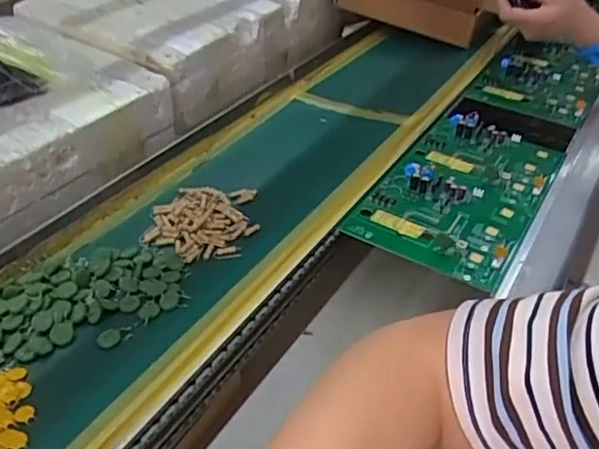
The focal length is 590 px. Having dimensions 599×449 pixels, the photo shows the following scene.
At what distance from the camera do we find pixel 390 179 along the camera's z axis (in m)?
0.64

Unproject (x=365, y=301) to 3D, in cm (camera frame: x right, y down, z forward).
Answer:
(7.3, 8.5, 64.7)

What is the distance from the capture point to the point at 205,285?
0.49 m

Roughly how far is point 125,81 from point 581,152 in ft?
1.78

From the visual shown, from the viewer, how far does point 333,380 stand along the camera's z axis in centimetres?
33.4

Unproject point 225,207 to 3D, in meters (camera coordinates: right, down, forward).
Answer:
(-0.072, -0.017, 0.576)

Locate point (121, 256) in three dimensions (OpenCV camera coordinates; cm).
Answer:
(-15.7, 2.8, 52.5)

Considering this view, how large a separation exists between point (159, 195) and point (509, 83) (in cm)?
53.0

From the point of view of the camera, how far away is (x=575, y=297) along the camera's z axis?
0.31 metres

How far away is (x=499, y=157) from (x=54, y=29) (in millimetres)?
560

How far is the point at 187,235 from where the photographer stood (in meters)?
0.55

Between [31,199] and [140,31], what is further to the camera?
[140,31]

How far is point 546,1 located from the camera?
0.70m

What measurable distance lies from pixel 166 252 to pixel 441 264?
25.1 cm

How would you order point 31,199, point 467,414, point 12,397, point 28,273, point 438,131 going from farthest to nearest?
point 438,131, point 31,199, point 28,273, point 12,397, point 467,414

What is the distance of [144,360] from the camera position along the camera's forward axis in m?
0.44

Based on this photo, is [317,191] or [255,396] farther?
[317,191]

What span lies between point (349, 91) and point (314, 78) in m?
0.14

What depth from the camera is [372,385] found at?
33.4 centimetres

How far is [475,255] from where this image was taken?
1.800ft

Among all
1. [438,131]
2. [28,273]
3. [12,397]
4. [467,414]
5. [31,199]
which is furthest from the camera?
[438,131]

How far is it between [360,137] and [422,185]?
0.15 metres

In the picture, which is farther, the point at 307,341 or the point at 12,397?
the point at 307,341
